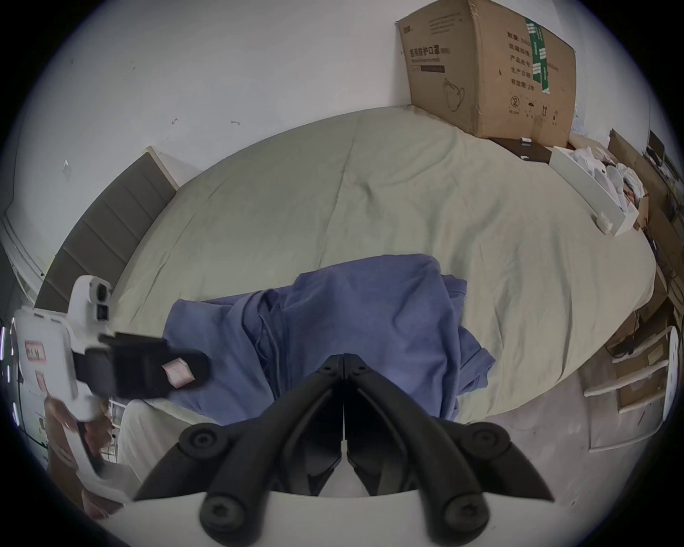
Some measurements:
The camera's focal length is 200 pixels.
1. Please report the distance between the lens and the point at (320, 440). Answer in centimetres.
6.3 centimetres
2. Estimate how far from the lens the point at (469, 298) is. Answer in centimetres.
19.0 centimetres
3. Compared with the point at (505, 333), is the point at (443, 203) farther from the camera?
yes
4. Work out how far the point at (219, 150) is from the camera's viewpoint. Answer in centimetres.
86.8 centimetres
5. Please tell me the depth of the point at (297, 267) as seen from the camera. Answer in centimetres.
27.1 centimetres
